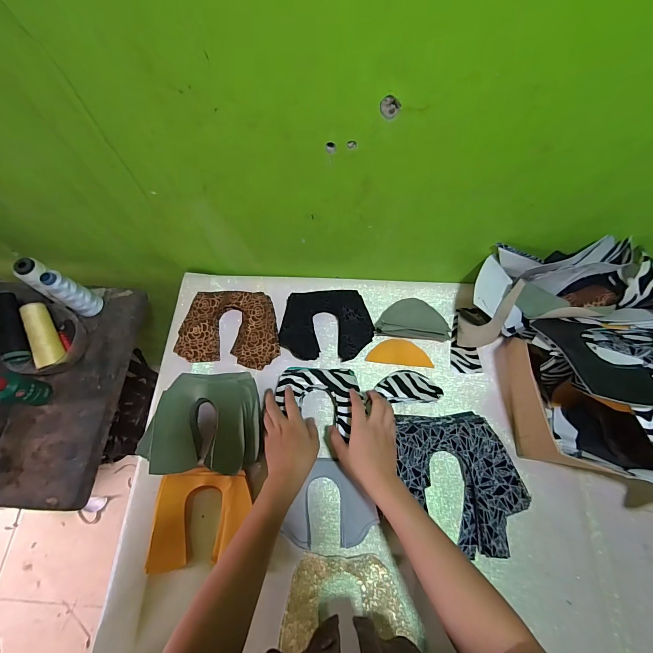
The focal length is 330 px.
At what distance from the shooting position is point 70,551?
108.3 centimetres

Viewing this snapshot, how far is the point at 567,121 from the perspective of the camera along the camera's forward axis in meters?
0.355

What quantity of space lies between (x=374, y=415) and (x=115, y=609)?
438 millimetres

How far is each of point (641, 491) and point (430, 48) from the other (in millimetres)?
649

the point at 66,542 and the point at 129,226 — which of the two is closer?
the point at 129,226

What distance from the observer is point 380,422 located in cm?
48.0

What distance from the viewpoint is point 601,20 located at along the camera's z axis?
0.893 ft

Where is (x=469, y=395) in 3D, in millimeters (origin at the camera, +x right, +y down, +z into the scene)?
(240, 116, 556)

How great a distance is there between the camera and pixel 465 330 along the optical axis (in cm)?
57.1

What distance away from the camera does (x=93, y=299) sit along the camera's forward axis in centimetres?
61.8

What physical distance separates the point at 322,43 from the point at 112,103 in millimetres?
232

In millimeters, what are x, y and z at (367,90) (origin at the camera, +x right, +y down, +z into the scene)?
(41, -235, 330)

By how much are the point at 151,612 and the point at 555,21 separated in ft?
2.577

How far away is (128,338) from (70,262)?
0.217 metres

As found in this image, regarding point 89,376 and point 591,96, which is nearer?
point 591,96

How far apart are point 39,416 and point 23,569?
93.7 centimetres

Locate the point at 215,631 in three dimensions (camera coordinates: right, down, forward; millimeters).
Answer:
(-107, 294, 320)

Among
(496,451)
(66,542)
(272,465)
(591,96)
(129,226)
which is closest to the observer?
(591,96)

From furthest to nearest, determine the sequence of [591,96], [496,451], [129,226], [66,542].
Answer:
[66,542] > [129,226] > [496,451] > [591,96]

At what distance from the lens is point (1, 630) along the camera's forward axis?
3.353 ft

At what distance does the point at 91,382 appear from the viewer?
58.5 centimetres

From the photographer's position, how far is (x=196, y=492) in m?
0.505
